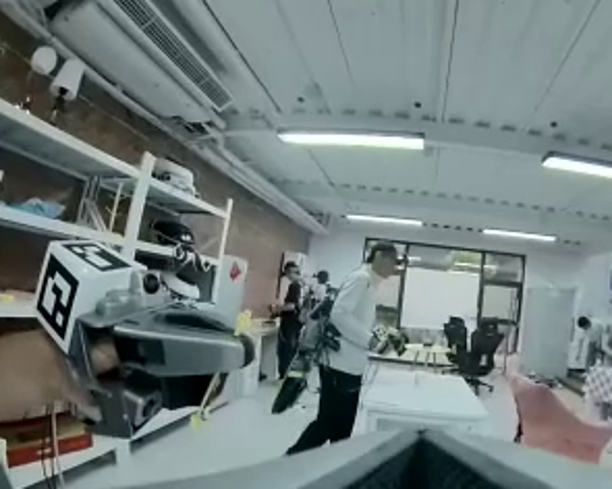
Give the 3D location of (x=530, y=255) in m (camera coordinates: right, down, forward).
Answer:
(3.358, 0.114, 3.959)

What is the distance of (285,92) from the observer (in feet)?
8.344

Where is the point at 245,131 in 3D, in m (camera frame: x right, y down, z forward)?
(-0.587, -1.045, 3.028)

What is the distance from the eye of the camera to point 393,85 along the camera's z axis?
6.985ft

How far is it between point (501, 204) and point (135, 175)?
159.53 inches

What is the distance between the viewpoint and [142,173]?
1.993 meters

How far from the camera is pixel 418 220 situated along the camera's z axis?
4.244 m

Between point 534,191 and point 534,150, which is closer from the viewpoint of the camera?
point 534,150

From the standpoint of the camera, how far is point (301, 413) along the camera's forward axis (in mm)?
2901

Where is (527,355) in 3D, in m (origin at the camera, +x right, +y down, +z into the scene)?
(3.349, 1.733, 3.832)

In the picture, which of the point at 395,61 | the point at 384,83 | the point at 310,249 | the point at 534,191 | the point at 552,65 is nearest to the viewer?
the point at 552,65

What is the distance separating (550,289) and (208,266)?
14.992 ft

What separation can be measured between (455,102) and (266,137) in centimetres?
198.6

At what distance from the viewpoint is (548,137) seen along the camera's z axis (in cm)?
202.7

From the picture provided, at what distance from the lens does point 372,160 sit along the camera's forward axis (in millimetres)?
3454

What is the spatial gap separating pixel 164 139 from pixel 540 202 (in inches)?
167.53

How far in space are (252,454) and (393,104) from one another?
2833 millimetres

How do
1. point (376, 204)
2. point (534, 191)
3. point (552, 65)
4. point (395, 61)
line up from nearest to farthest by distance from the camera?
point (552, 65) → point (395, 61) → point (534, 191) → point (376, 204)

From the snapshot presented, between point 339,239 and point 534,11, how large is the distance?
13.737 ft

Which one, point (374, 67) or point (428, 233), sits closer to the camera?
point (374, 67)

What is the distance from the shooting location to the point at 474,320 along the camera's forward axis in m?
4.131

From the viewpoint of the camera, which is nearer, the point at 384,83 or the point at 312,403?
the point at 384,83

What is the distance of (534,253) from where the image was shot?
12.956 feet
